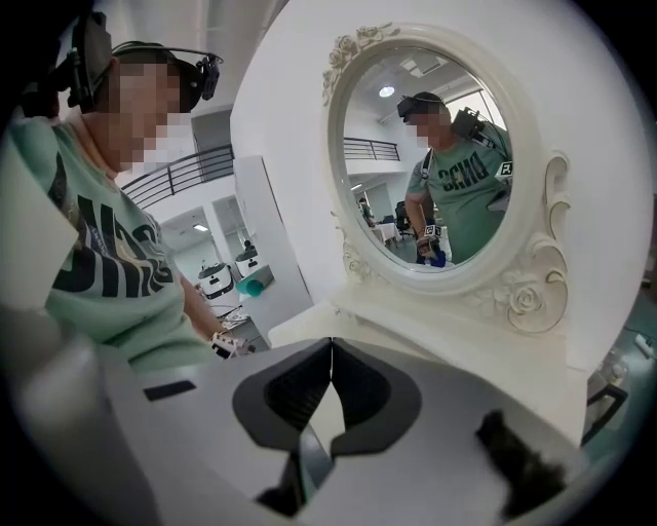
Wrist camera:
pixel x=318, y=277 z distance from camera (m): 1.1
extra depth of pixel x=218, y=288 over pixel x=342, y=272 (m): 1.5
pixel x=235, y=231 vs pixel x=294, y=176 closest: pixel x=294, y=176
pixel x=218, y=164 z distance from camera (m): 2.7
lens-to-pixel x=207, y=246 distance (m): 3.3
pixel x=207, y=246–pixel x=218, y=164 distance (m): 2.0
